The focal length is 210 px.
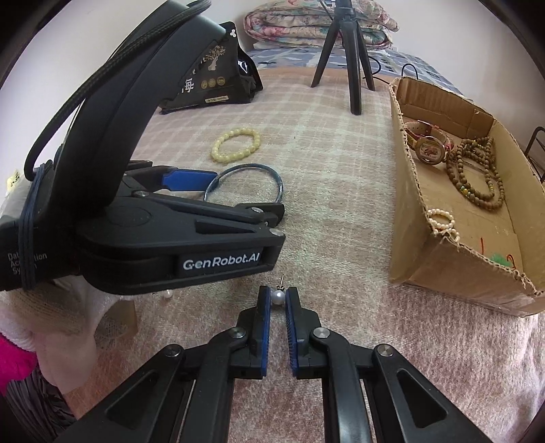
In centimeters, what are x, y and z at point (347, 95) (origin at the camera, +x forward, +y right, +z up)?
(27.3, 12.1, 23.3)

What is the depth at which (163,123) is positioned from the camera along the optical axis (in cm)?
31.0

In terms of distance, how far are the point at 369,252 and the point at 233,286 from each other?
0.093m

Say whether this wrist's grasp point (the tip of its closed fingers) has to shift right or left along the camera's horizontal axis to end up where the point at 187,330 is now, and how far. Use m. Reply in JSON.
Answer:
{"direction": "left", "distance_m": 0.059}

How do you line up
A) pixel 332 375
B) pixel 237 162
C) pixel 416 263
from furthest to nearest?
pixel 237 162 → pixel 416 263 → pixel 332 375

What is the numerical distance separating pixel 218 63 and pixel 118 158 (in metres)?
0.323

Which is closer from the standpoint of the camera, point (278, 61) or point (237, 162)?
point (237, 162)

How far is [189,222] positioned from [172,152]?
227mm

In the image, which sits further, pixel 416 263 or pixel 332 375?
pixel 416 263

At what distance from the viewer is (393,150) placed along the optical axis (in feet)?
0.600

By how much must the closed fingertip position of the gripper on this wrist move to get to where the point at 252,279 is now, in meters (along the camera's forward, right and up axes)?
(0.006, -0.015, 0.009)

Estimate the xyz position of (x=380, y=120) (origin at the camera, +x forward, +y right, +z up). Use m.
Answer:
(0.220, 0.141, 0.153)

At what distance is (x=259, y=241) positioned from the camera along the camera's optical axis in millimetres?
86

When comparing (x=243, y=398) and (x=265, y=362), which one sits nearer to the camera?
(x=265, y=362)

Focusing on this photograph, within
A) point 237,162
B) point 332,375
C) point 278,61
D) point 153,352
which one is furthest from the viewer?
point 278,61

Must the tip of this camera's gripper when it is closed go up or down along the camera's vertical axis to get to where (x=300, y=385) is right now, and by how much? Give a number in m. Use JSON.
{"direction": "down", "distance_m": 0.047}

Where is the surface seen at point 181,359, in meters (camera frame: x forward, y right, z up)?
(0.061, -0.034, -0.044)

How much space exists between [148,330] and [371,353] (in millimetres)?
145

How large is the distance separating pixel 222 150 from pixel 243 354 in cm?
21.1

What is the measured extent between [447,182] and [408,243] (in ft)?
0.432

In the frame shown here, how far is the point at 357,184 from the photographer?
0.162 meters

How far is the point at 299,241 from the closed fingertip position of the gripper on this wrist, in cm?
4.0

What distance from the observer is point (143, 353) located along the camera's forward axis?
0.114 meters

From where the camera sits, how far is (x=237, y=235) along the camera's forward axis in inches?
3.17

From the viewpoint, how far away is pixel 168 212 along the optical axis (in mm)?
69

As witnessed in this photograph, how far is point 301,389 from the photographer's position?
0.310 ft

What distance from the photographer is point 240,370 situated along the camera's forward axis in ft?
0.211
